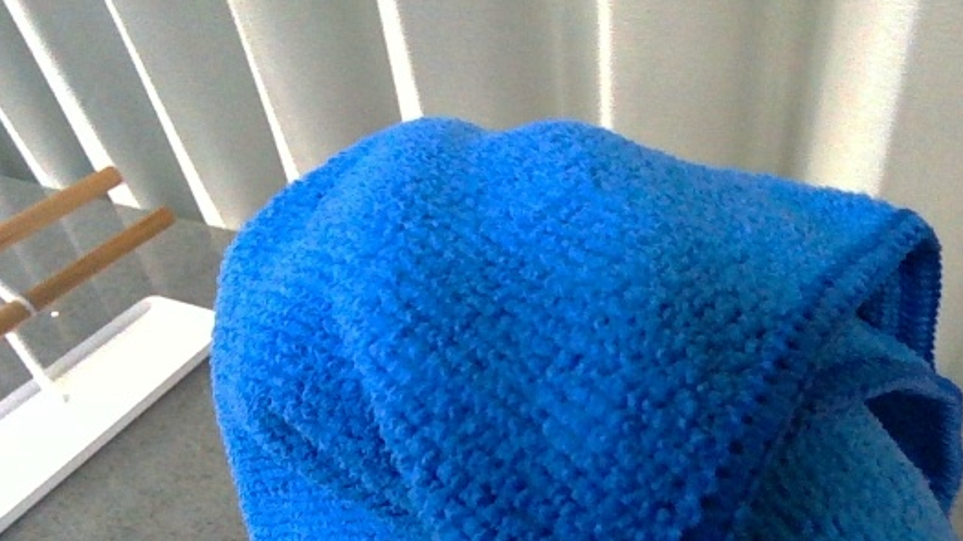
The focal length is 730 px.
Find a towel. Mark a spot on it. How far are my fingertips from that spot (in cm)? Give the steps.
Where the fingertips would meet: pixel (575, 521), depth ≈ 10.0 cm
Towel: pixel (628, 461), depth ≈ 6.2 cm
Ahead = object depth - fingertip depth = 6.2 - 10.0 = -3.8 cm
Right of the fingertips ≈ 0.1 cm
Down from the fingertips ≈ -1.4 cm
Total distance = √(ahead² + right² + down²) = √((-3.8)² + 0.1² + (-1.4)²) = 4.1 cm
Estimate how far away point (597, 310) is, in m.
0.067
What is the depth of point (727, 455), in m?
0.062
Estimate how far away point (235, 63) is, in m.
0.629
